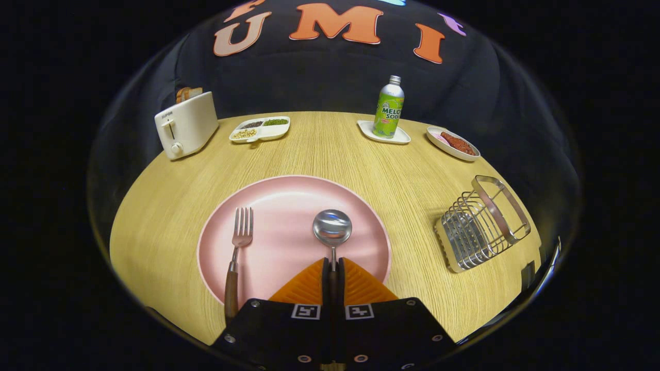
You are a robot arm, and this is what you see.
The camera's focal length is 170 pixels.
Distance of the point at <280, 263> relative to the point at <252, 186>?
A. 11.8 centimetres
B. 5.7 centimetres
A
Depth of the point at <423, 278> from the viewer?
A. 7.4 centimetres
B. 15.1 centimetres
B
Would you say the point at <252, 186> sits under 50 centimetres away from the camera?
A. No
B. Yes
B
